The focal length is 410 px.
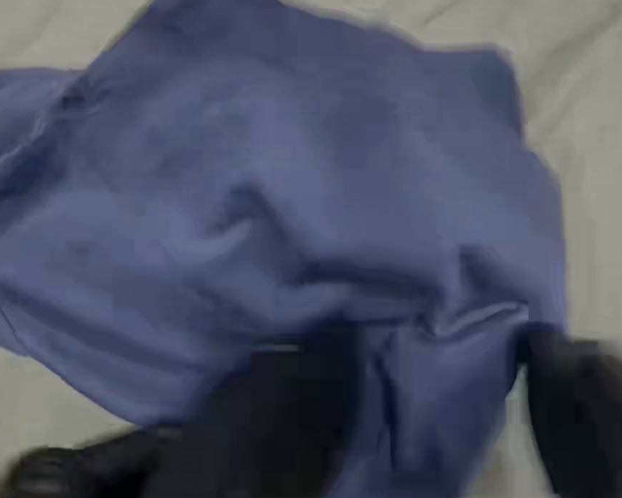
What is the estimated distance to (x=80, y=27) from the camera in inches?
7.65

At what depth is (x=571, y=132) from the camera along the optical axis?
0.466ft

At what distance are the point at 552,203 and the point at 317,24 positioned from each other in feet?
0.415

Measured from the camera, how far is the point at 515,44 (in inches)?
6.08

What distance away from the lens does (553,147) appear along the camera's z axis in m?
0.142

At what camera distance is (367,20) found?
0.168 m

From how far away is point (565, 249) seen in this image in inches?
5.27

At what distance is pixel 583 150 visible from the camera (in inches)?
5.50

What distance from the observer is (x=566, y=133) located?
143 millimetres

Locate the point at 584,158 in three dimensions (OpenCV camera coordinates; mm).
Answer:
(112, -34, 139)

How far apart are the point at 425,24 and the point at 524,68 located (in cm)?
5.2

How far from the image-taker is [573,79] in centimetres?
14.6

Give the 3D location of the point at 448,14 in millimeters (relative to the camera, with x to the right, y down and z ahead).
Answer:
(61, -110, 163)

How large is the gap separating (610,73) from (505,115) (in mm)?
69

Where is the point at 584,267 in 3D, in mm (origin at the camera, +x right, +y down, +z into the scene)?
(101, 12, 132)
